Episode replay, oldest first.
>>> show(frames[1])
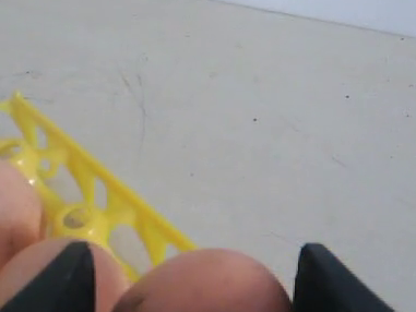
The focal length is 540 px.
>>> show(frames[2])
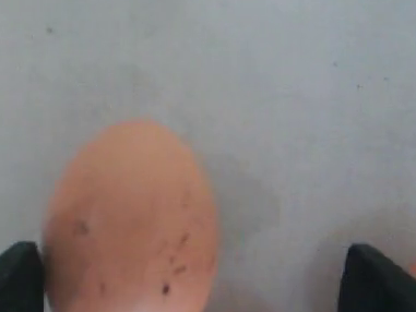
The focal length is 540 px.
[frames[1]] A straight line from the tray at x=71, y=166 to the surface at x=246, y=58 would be 142 mm long.
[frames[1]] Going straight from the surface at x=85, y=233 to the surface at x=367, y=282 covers 116 mm.
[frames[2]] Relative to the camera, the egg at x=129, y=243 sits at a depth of 119 mm.
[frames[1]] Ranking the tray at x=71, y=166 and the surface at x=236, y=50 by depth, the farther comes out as the surface at x=236, y=50.
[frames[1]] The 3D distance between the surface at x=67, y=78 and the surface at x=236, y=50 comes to 106 mm.
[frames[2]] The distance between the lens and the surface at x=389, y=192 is 182 mm.
